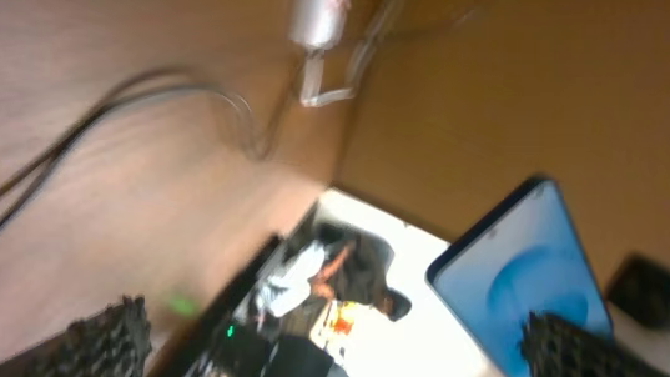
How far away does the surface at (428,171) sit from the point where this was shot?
~89.0 cm
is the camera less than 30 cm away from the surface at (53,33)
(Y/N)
Y
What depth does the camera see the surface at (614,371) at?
~6.8 cm
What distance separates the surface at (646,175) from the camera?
~71.1 cm
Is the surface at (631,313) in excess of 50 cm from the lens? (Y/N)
N
